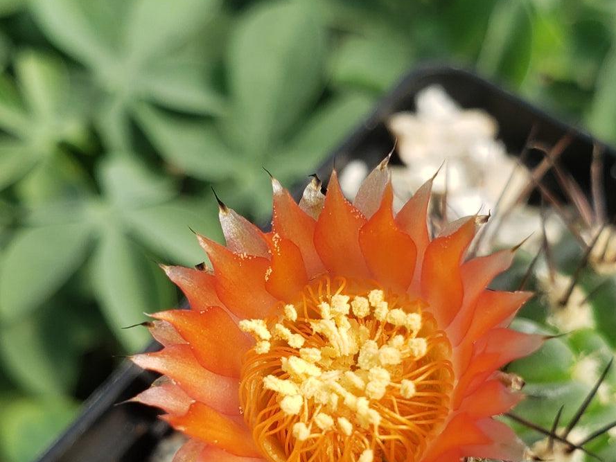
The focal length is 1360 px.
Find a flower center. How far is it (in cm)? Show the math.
Position in the image: (346, 383)
Edges: (240, 395), (452, 372)
Size in pixels = √((452 - 240)² + (395 - 372)²) = 213 px
Actual size ≈ 2.2 cm
Depth = focal length · actual size / size in pixels = 1360 · 2.2 / 213 = 14.0 cm
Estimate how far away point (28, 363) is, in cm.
21.3
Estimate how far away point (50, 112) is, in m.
0.207
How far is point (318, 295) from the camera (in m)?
0.144
